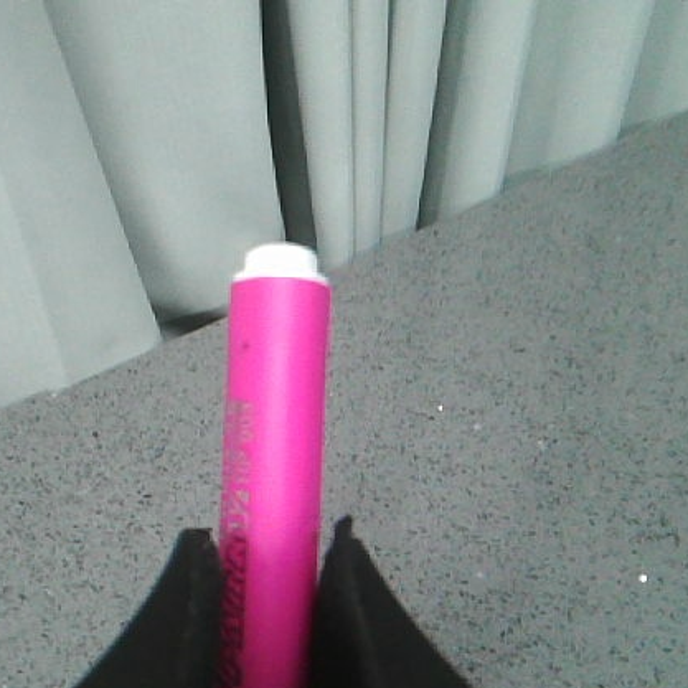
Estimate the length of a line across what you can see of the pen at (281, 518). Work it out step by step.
Actual size ~ 1.2 cm
Edges: (221, 515), (318, 520)
Apparent size = sqrt((318 - 221)**2 + (520 - 515)**2) = 97 px
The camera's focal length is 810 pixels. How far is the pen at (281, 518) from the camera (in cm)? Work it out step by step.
Distance from the camera = focal length * actual size / apparent size = 810 * 1.2 / 97 = 10.0 cm
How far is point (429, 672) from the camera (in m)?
0.079
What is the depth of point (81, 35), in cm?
33.5
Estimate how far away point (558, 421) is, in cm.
36.6
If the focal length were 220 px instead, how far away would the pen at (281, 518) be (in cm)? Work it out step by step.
Distance from the camera = focal length * actual size / apparent size = 220 * 1.2 / 97 = 2.7 cm
